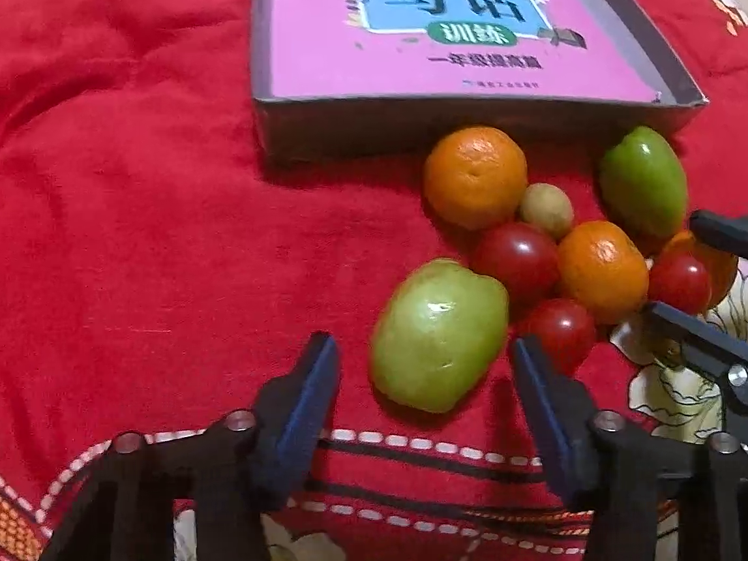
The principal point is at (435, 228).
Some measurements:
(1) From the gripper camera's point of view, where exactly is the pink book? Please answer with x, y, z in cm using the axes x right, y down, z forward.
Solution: (0.4, -9.6, 18.6)
